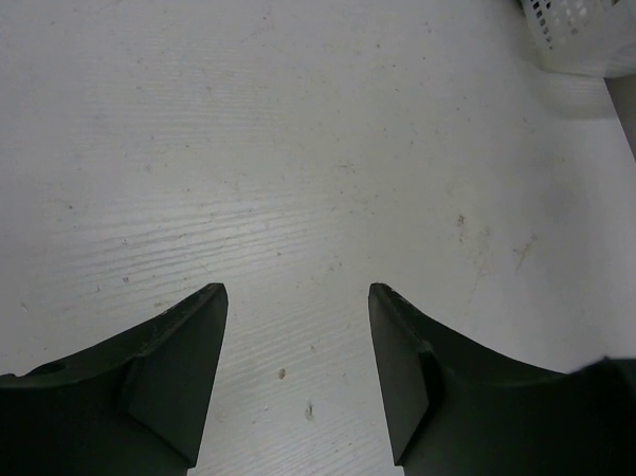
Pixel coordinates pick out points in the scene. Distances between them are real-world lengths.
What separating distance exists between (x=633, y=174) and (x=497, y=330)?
0.368 m

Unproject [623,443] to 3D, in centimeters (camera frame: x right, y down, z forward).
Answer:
(2.6, 1.7, 3.4)

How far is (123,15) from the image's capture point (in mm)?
238

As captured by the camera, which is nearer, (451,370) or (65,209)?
(451,370)

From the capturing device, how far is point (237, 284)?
23.3 cm

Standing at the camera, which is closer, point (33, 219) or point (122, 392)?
point (122, 392)

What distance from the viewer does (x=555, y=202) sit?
1.396ft

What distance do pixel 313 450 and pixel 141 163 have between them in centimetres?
18.7

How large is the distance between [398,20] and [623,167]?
0.372 m

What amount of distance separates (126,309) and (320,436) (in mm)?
130

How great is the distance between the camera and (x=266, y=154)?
0.865ft

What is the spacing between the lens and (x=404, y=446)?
0.315ft

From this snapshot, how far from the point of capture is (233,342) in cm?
22.4

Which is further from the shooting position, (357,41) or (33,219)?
(357,41)

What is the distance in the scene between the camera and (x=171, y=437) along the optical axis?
0.093m

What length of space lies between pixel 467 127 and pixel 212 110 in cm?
24.0

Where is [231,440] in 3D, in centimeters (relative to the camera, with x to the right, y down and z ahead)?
(-4.5, 10.6, 21.1)

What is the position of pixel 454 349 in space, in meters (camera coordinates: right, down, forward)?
(0.028, 0.023, 0.084)

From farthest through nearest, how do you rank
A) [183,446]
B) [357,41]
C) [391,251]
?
[357,41]
[391,251]
[183,446]

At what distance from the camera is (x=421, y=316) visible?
0.351ft

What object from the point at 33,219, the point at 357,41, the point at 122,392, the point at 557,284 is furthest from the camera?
the point at 557,284

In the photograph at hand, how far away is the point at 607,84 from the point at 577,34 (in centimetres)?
19.0

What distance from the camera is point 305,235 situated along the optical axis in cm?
26.4
